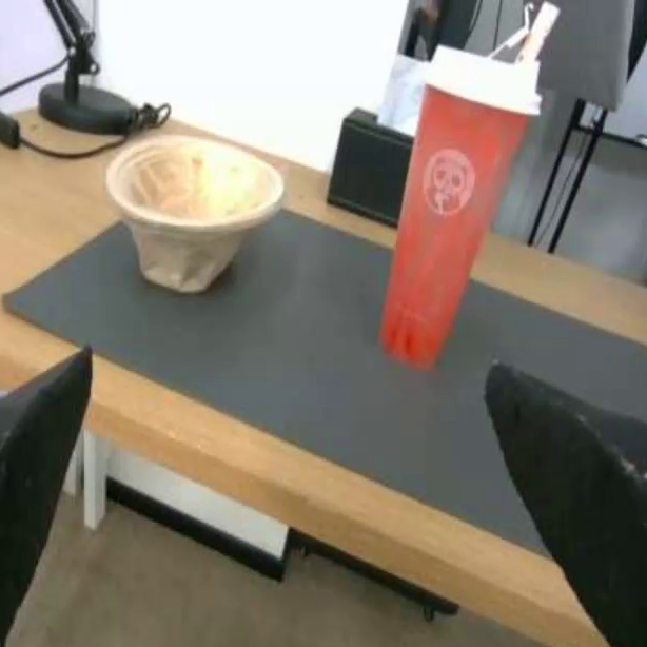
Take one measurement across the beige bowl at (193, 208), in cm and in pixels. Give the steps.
True size ~ 14.1 cm
Edges: (128, 148), (237, 248)
Size in the image = sqrt((237 - 128)**2 + (248 - 148)**2) = 148 px
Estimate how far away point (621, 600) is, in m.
0.088
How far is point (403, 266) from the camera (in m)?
0.442
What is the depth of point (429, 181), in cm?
40.2
